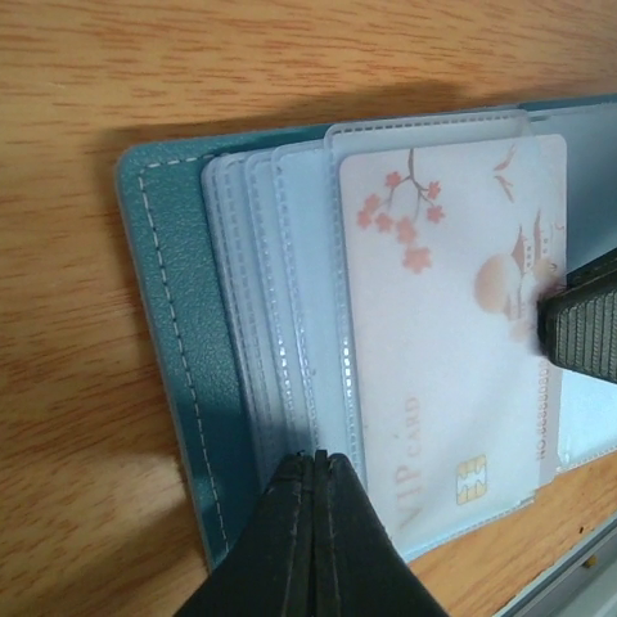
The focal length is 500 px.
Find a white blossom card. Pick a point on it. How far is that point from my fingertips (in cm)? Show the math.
Where the fingertips would meet: at (314, 483), depth ≈ 9.5 cm
White blossom card: at (450, 347), depth ≈ 10.4 cm
Ahead = object depth - fingertip depth = 10.4 - 9.5 = 0.9 cm
Right of the fingertips ≈ 2.8 cm
Down from the fingertips ≈ -2.5 cm
Total distance = √(ahead² + right² + down²) = √(0.9² + 2.8² + (-2.5)²) = 3.9 cm
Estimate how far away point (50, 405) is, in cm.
7.7
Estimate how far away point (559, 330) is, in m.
0.109
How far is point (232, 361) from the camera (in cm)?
8.6
